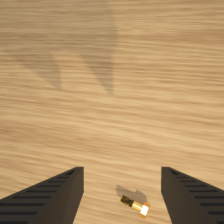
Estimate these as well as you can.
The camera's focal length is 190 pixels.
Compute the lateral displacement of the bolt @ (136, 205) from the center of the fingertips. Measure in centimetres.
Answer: Probably 1.4 centimetres to the right.
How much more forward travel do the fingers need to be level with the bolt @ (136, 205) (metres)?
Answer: Still 0.063 metres.
